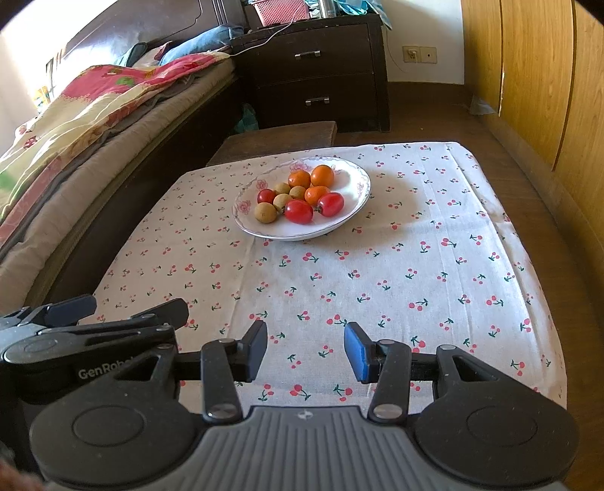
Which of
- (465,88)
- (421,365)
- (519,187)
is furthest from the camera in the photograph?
(465,88)

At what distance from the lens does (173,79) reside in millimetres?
560

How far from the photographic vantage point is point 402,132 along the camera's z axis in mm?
972

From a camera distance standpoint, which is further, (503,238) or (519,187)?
(519,187)

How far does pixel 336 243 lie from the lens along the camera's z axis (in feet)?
1.067

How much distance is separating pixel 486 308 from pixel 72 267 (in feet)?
1.816

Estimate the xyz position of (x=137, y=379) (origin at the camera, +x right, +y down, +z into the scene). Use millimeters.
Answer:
(-51, 35, 71)

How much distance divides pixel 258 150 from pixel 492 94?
37.70 inches

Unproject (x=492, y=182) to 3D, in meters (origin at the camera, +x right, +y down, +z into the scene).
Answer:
(0.587, -0.254, 0.712)

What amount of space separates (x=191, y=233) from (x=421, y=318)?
0.328 metres

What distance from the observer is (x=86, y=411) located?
0.148ft

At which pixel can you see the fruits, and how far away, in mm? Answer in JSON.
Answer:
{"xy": [298, 194], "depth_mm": 366}

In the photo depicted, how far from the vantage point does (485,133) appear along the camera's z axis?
898 mm

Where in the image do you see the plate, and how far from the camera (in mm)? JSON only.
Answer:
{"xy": [241, 221], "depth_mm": 349}

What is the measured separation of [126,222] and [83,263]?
0.127m

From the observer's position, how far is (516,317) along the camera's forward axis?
0.212 metres

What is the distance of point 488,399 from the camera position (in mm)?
54

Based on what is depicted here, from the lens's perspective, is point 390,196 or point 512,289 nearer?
point 512,289

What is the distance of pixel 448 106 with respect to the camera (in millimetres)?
1091
